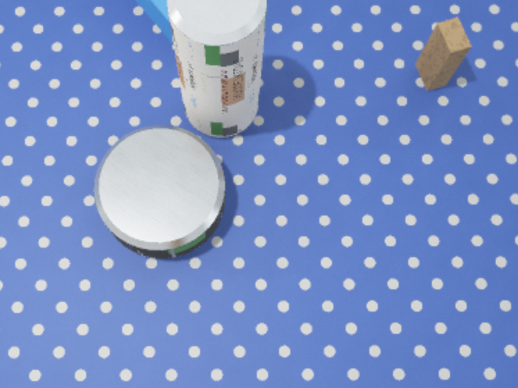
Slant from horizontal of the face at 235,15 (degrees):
0
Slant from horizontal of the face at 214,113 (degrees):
90
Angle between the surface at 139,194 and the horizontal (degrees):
0
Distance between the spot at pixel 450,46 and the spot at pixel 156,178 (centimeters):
20.8
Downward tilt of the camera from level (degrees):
72
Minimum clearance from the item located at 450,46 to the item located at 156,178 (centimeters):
16.2
